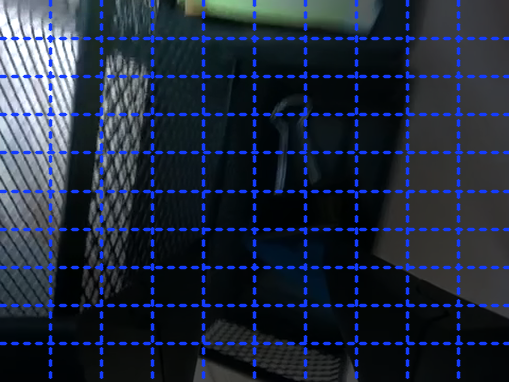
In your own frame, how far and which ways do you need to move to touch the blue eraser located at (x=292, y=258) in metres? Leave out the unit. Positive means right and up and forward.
[0.010, -0.011, 0.016]

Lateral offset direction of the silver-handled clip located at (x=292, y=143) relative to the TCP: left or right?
right

